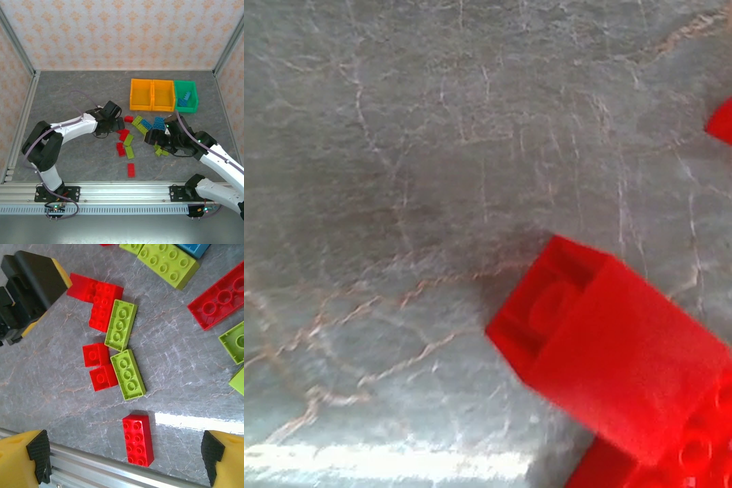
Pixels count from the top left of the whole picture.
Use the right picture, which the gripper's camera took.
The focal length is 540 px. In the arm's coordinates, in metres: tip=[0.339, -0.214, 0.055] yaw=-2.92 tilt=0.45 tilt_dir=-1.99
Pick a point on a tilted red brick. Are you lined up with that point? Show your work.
Tilted red brick: pixel (614, 344)
Where the gripper would land: (438, 341)
Gap right in the picture ≈ 0.030 m
Gap up in the picture ≈ 0.007 m
Picture right, in the arm's axes = (cos(yaw), sin(yaw)) = (cos(-2.92), sin(-2.92)) = (-0.976, -0.220)
Picture up, in the arm's axes = (-sin(yaw), cos(yaw)) = (0.220, -0.976)
Move = gap right × picture right + gap up × picture up = 0.030 × (-0.976, -0.220) + 0.007 × (0.220, -0.976) = (-0.028, -0.013) m
Goal = tip + move = (0.339, -0.214) + (-0.028, -0.013) = (0.311, -0.227) m
Length of the move = √((-0.028)² + (-0.013)²) = 0.031 m
Lined up (within 0.02 m)? 0.031 ≥ 0.02, so no
